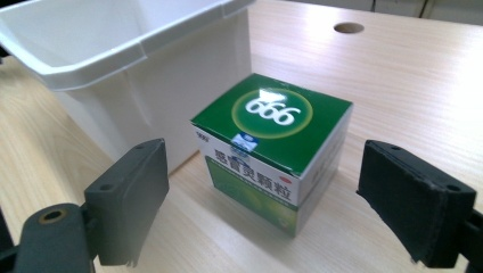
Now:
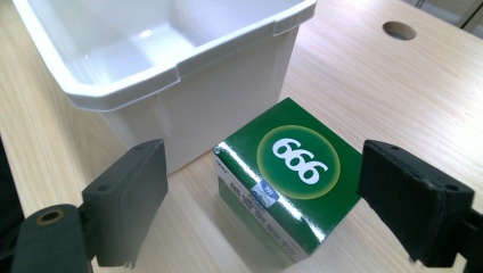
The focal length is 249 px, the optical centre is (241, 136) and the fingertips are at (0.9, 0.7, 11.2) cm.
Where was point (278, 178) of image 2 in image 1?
[255, 127]
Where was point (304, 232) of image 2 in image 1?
[290, 159]
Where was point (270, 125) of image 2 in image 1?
[240, 93]
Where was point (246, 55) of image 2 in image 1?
[205, 39]
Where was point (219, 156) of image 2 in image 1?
[197, 125]
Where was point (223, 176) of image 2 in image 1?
[207, 149]
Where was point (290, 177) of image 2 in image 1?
[266, 124]
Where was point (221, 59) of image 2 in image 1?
[182, 42]
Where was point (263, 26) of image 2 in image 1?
[212, 9]
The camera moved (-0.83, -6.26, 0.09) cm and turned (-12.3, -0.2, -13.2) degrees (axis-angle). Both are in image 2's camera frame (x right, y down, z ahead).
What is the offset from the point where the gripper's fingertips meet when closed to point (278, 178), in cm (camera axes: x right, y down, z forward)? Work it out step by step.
Same point in image 1: (255, 127)
Lens distortion: small
With the camera's turn undone = (255, 127) rotated by (12.3, 0.2, 13.2) degrees = (264, 76)
Disparity in y = 76 − 178 = -102 px
Pixels from centre = 76 − 136 = -60 px
Depth = (focal length × move down − pixels from centre × move ahead) ÷ disparity = (249 × (-6.26) − (-60) × 0.09) ÷ (-102) = (-1558.74 − (-5.4)) ÷ (-102) = -1553.34 ÷ (-102) = 15.2 cm
Right of the camera = (x − centre x) × depth ÷ focal length = (278 − 241) × 15.2 ÷ 249 = 2.3 cm
Down from the camera = (y − centre y) × depth ÷ focal length = (178 − 136) × 15.2 ÷ 249 = 2.6 cm
From the fingertips = (right, down, depth) − fingertips = (2.3, 2.6, 15.2) − (0.9, 0.7, 11.2) = (1.4, 1.9, 4.0) cm
Between the fingers? no
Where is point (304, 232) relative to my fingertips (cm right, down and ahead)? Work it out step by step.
Same point in image 1: (290, 159)
Lens distortion: small
With the camera's turn undone = (290, 159) rotated by (12.3, 0.2, 13.2) degrees = (290, 117)
Disparity in y = 117 − 232 = -115 px
Pixels from centre = 117 − 136 = -19 px
Depth = (focal length × move down − pixels from centre × move ahead) ÷ disparity = (249 × (-6.26) − (-19) × 0.09) ÷ (-115) = (-1558.74 − (-1.71)) ÷ (-115) = -1557.03 ÷ (-115) = 13.5 cm
Right of the camera = (x − centre x) × depth ÷ focal length = (304 − 241) × 13.5 ÷ 249 = 3.4 cm
Down from the camera = (y − centre y) × depth ÷ focal length = (232 − 136) × 13.5 ÷ 249 = 5.2 cm
From the fingertips = (right, down, depth) − fingertips = (3.4, 5.2, 13.5) − (0.9, 0.7, 11.2) = (2.5, 4.5, 2.3) cm
Between the fingers? no
